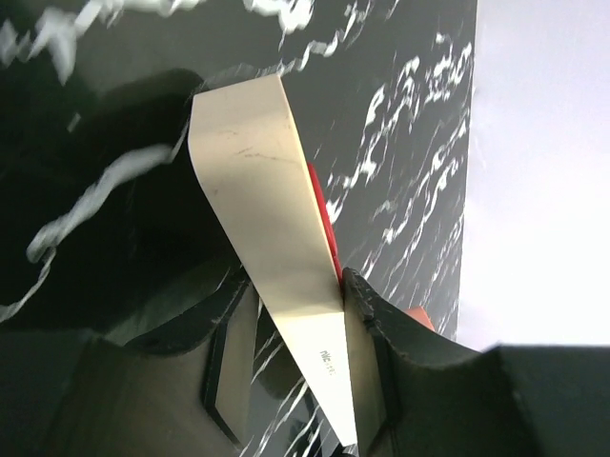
Prompt: How far is pixel (46, 265) away from pixel (347, 14) (centimeters)?
Response: About 16.9 centimeters

Prompt: Depth-wise, pixel (209, 384) or pixel (360, 62): which comes first?
Response: Pixel (209, 384)

Prompt: Report the depth value at pixel (261, 41). (in centimeters)
Response: About 14.3 centimeters

Prompt: Depth of pixel (347, 14) from the viewer (centimeters)?
Response: About 18.2 centimeters

Prompt: What's the spatial distance between pixel (464, 247) and pixel (360, 62) (centimeters)?
Response: About 44.6 centimeters

Prompt: How far is it from pixel (261, 41) over to pixel (209, 384) (centimeters)?
Response: About 12.6 centimeters

